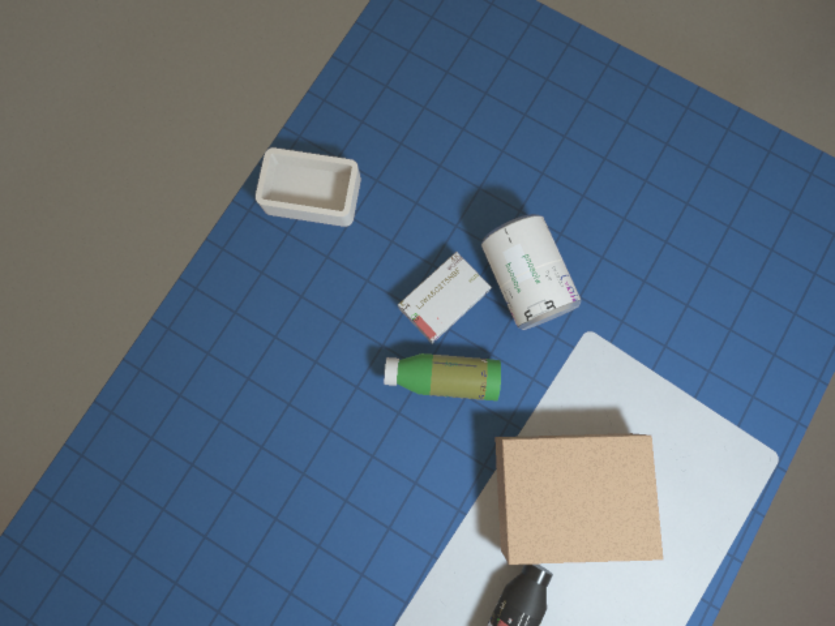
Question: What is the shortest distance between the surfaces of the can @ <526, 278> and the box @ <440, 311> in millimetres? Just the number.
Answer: 9

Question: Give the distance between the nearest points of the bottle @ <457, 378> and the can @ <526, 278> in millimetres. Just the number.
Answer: 41

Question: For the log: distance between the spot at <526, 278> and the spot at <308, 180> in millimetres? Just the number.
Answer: 287

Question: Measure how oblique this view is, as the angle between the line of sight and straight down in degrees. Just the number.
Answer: 10

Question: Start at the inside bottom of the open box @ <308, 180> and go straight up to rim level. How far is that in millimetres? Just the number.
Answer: 28

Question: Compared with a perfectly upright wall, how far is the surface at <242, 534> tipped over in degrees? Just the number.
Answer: 90

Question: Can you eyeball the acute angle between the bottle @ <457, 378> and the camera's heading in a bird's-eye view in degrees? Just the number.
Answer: 85

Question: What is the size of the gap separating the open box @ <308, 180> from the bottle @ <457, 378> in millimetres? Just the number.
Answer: 167

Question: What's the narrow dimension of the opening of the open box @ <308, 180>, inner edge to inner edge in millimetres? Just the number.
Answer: 56

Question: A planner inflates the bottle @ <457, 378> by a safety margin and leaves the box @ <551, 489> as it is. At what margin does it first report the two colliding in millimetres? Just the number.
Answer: 39

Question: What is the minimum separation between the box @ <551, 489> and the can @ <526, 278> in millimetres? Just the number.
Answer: 116

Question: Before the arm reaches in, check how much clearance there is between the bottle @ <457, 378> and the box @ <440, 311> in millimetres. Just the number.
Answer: 14

